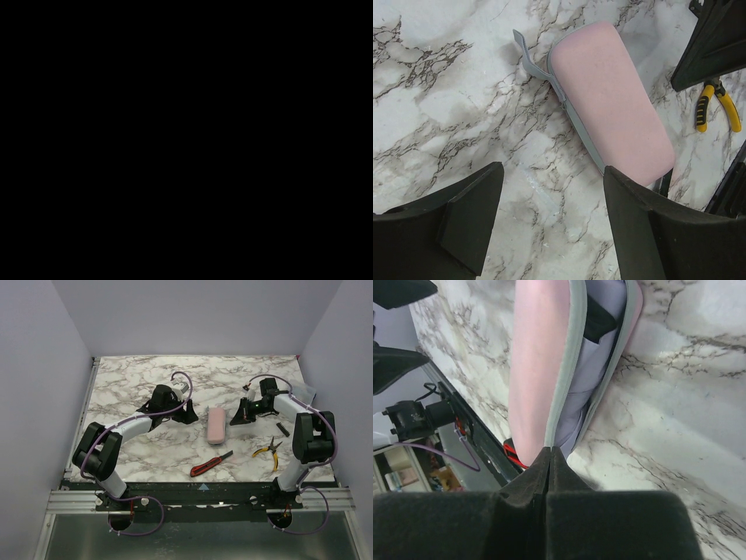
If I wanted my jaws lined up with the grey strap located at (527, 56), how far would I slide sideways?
2.8 cm left, more or less.

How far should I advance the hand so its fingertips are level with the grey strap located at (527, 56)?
Roughly 13.8 cm.

